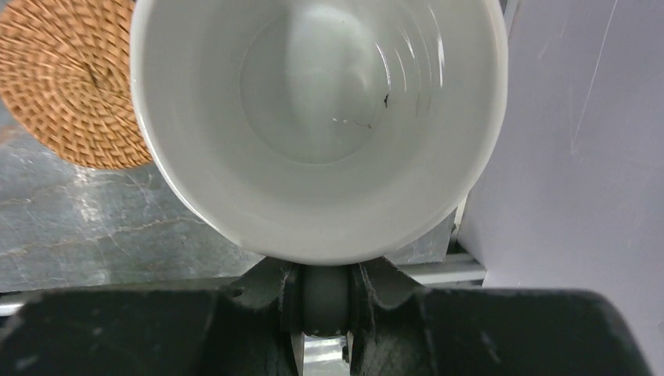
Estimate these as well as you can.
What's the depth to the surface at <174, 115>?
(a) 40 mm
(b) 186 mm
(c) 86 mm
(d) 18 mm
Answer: c
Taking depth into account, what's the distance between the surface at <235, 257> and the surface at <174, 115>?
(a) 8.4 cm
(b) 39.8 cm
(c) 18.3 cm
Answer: c
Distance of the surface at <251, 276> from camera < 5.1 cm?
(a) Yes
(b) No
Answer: b
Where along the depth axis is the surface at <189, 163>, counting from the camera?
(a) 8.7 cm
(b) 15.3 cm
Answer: a
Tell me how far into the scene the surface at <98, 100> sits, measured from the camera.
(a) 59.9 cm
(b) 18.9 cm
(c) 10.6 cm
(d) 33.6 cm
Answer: b
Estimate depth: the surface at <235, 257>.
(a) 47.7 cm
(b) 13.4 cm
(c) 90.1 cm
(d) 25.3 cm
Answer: d
